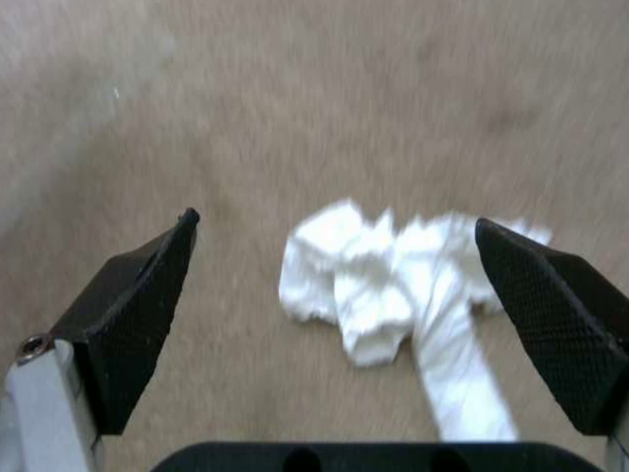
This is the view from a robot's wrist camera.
how far away is the spot at (261,223) from the camera in this shot Answer: 25.6 cm.
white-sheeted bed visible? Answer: No.
What's the distance between the spot at (158,389) and the spot at (222,395)? Answer: 4.9 cm.
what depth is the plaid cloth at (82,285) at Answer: Not in view.
